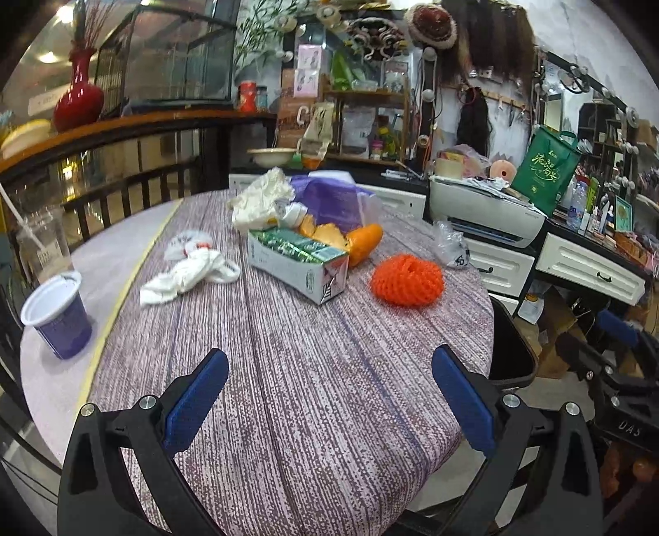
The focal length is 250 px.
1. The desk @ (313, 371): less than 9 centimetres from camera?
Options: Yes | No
No
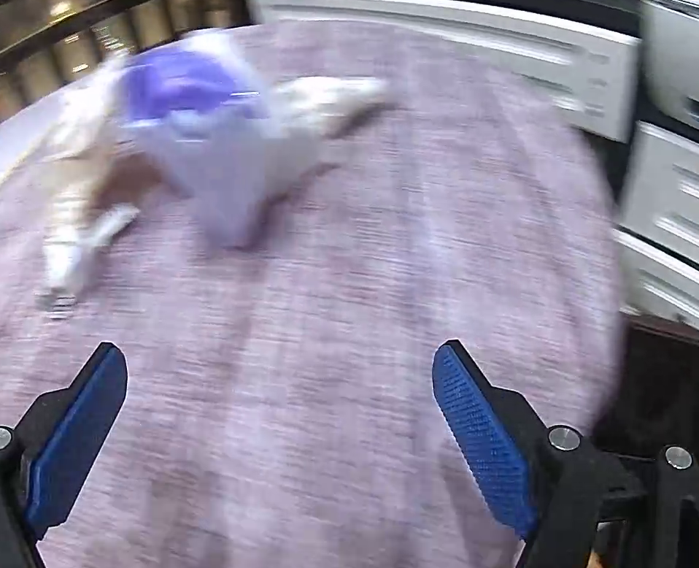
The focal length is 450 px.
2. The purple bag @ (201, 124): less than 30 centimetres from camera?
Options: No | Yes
Yes
